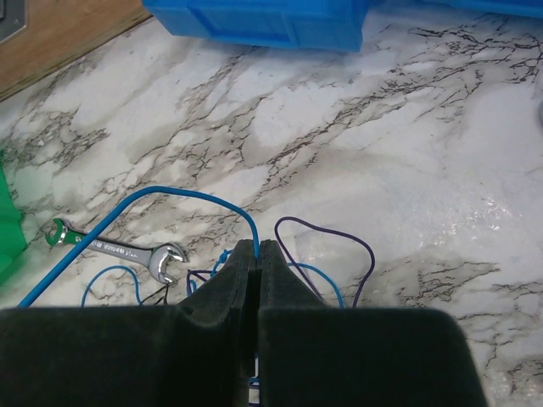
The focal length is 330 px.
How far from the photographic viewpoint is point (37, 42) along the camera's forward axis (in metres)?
0.347

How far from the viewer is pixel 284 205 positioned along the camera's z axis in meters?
0.222

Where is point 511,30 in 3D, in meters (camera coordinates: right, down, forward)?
(0.139, -0.103, 0.193)

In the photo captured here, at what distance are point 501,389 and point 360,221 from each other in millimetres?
107

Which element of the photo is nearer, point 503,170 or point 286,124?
point 503,170

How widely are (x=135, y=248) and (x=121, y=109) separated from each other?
0.130 metres

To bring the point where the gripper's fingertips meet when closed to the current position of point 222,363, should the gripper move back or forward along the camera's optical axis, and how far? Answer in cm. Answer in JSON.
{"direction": "back", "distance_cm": 9.6}

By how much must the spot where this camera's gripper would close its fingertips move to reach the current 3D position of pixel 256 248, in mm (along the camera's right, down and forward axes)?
(-1, -3, -19)

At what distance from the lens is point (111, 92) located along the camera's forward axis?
1.009 ft

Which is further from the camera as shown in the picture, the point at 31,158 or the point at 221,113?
the point at 31,158

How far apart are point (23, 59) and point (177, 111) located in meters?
0.218

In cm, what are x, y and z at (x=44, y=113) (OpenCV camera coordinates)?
(-23.6, -9.5, 33.9)

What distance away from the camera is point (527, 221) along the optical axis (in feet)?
0.560

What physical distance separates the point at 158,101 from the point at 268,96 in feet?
0.339

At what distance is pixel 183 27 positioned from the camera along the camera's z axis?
241 millimetres

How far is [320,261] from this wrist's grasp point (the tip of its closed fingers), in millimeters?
68

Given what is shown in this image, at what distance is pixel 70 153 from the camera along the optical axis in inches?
12.26

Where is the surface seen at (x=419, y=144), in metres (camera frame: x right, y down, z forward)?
(0.087, -0.036, 0.198)

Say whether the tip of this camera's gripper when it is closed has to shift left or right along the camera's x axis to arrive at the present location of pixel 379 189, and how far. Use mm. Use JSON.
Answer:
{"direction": "right", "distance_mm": 70}

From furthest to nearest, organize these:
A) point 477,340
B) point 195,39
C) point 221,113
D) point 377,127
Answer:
point 195,39
point 221,113
point 377,127
point 477,340

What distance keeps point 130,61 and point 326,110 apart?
0.658 ft

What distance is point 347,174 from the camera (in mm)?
211

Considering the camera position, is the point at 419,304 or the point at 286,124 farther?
the point at 286,124

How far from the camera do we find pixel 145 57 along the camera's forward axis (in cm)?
30.1

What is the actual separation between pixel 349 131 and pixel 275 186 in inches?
2.38

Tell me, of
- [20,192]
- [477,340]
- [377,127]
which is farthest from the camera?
[20,192]

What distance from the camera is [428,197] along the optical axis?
19.1 cm
